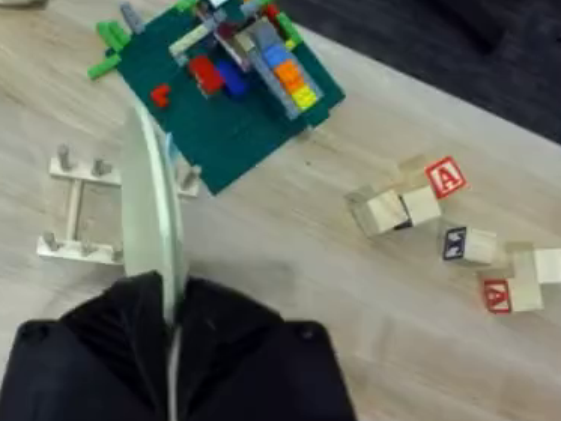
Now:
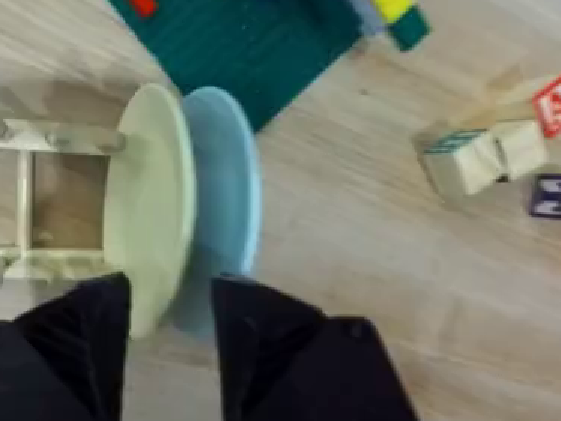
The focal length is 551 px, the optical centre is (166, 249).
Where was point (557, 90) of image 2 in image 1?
[443, 166]
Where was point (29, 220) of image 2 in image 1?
[74, 223]
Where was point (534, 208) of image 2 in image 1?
[445, 254]
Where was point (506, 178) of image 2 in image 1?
[410, 223]
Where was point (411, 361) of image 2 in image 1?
[351, 364]
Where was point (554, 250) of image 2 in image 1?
[467, 289]
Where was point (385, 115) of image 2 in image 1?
[324, 179]
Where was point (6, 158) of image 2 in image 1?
[66, 186]
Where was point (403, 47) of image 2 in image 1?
[314, 124]
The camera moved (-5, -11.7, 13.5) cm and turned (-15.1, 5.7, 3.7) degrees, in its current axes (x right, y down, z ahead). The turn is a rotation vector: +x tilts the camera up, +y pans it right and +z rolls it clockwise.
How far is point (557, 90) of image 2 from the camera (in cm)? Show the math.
Same point in image 1: (443, 166)
Lens distortion: small
Corrected for the turn = (443, 166) rotated by (15.1, -5.7, -3.7) degrees = (386, -2)
Parallax in x = 386 − 557 = -171 px
Pixels from centre = 386 − 166 = 220 px
Depth = (focal length × move right − pixels from centre × move ahead) ÷ parallax = (551 × (-5) − 220 × 13.5) ÷ (-171) = (-2755 − 2970) ÷ (-171) = -5725 ÷ (-171) = 33.5 cm
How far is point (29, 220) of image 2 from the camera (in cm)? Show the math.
Same point in image 1: (74, 223)
Lens distortion: small
Corrected for the turn = (74, 223) rotated by (15.1, -5.7, -3.7) degrees = (4, 78)
Parallax in y = 78 − 220 = -142 px
Pixels from centre = 78 − 249 = -171 px
Depth = (focal length × move down − pixels from centre × move ahead) ÷ parallax = (551 × (-11.7) − (-171) × 13.5) ÷ (-142) = (-6446.7 − (-2308.5)) ÷ (-142) = -4138.2 ÷ (-142) = 29.1 cm
